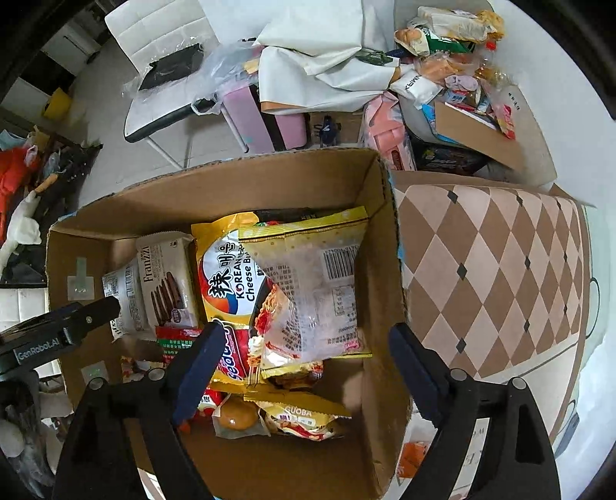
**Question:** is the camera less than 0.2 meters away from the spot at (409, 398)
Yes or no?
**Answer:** Yes.

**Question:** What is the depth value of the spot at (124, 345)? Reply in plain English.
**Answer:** The spot at (124, 345) has a depth from the camera of 0.226 meters.

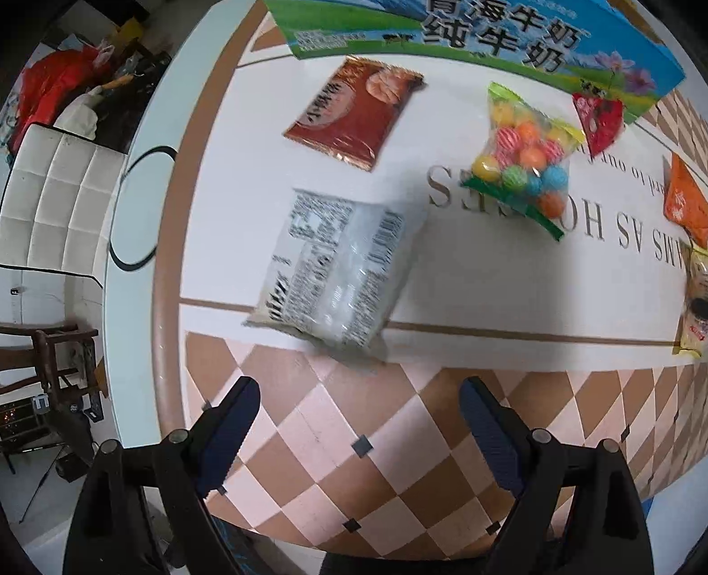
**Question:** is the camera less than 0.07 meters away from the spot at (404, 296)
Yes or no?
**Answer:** No.

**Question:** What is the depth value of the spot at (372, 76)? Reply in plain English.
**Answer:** The spot at (372, 76) has a depth from the camera of 0.144 meters.

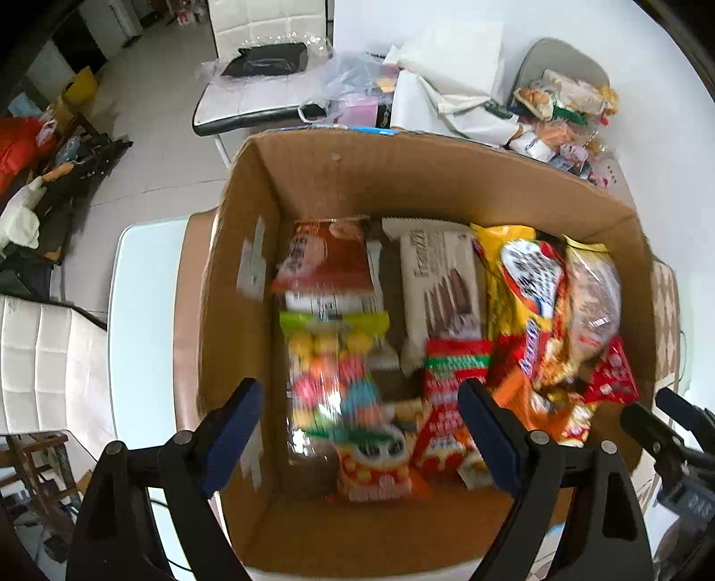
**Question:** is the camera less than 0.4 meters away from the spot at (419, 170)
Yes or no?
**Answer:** Yes.

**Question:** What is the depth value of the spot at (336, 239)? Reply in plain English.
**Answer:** The spot at (336, 239) has a depth from the camera of 0.187 meters.

